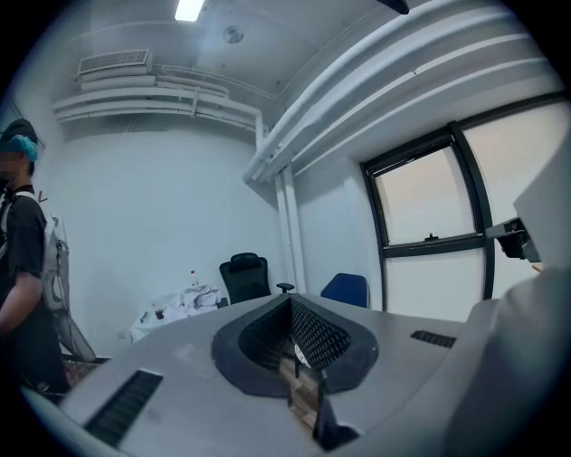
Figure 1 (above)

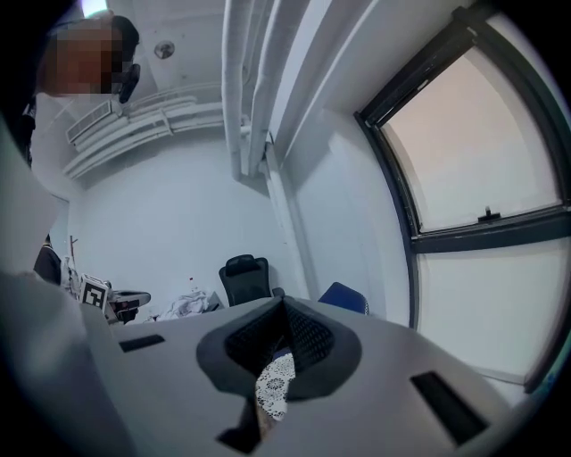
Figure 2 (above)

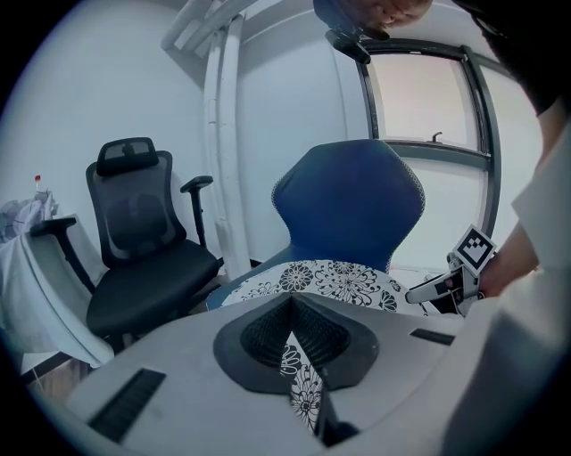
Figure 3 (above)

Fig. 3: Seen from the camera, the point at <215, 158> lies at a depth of 0.6 metres.
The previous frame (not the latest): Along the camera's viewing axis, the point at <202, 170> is 1.4 metres out.
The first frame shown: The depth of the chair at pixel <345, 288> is 0.9 metres.
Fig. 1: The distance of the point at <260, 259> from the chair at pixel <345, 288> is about 0.9 metres.
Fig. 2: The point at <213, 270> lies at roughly 1.3 metres from the camera.
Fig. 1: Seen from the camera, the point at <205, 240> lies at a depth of 1.3 metres.
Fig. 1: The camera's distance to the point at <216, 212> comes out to 1.4 metres.
